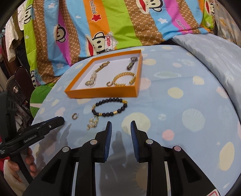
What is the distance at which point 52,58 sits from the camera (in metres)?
0.495

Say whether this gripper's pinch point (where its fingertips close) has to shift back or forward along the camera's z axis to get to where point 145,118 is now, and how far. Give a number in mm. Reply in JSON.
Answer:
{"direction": "forward", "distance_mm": 26}

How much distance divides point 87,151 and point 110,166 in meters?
0.078

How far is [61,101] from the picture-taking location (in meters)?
0.270

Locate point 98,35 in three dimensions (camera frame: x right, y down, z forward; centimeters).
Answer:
(-14.3, -41.7, 47.4)

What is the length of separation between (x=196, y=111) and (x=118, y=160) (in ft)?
0.519

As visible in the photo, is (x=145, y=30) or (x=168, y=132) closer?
(x=168, y=132)

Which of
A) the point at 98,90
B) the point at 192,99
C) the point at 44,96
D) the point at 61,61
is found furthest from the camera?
the point at 61,61

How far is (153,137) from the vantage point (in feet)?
0.428

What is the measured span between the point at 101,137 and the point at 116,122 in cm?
8.1

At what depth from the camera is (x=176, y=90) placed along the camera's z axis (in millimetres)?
173

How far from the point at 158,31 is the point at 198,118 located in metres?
0.504

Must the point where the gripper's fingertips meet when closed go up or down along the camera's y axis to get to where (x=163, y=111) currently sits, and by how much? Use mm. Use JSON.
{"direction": "up", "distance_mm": 19}

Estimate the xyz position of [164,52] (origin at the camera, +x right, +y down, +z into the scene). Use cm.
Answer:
(17.4, -19.7, 30.6)

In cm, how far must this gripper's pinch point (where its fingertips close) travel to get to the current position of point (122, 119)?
3.8

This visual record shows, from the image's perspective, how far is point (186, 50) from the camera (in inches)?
11.27

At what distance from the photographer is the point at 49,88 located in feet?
1.683

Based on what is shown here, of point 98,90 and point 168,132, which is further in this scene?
point 98,90

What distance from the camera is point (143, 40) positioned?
45.5 cm

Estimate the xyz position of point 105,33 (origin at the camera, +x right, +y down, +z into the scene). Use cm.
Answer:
(-9.8, -43.0, 47.0)

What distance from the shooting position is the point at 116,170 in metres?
0.111

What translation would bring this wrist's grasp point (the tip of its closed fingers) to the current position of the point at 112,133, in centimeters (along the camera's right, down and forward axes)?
(-1.6, 1.9, 2.4)

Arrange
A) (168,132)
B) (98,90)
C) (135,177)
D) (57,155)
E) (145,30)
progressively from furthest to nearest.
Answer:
(145,30) → (98,90) → (168,132) → (135,177) → (57,155)

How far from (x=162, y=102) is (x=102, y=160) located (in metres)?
0.147

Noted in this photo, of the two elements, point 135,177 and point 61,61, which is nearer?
point 135,177

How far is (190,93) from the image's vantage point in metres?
0.157

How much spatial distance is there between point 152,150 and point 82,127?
15.5 cm
